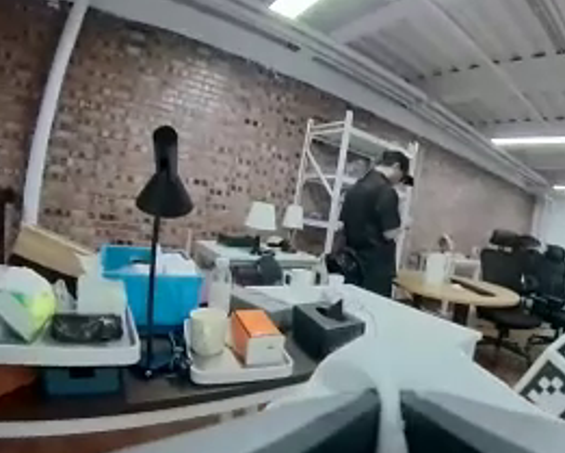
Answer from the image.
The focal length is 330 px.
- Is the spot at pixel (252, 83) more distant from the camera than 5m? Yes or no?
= no
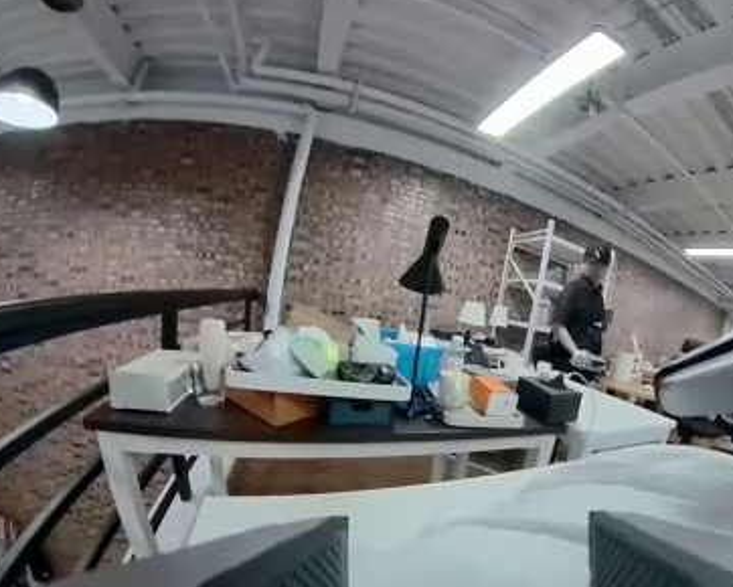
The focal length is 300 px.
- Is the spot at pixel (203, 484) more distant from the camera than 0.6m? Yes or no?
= yes
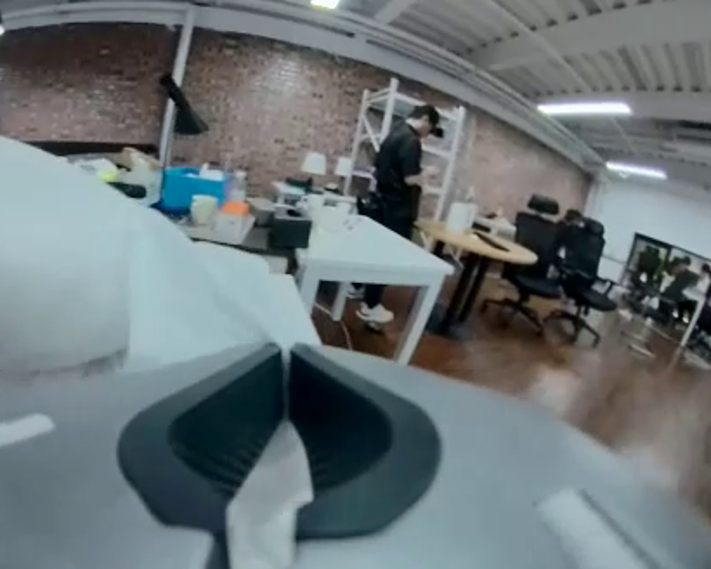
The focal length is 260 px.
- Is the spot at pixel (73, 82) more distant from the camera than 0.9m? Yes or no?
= yes
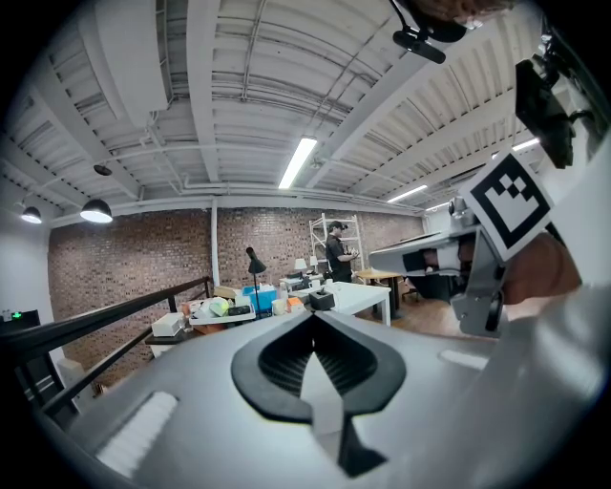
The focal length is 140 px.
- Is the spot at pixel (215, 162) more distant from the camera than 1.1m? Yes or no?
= yes
